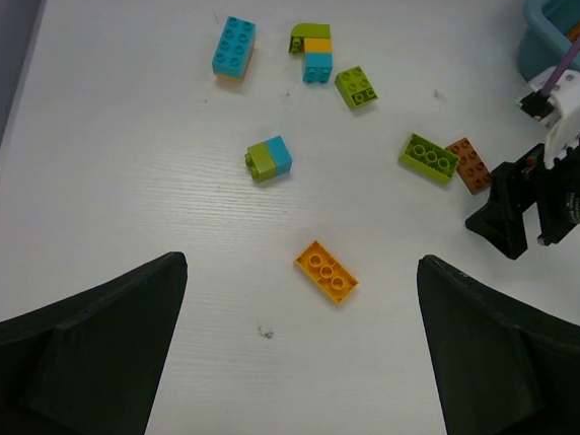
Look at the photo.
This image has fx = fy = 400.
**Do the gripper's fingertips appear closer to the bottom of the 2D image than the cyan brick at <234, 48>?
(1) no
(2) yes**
2

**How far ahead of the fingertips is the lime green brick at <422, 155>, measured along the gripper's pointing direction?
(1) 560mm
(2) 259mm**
2

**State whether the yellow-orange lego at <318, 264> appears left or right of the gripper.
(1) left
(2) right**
2

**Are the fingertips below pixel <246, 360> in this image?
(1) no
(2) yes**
1

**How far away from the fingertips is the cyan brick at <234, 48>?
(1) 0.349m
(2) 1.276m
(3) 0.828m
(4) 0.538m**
1

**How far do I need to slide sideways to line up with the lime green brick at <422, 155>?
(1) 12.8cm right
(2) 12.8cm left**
1

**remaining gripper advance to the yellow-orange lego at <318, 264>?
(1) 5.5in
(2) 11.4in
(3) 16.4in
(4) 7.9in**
1

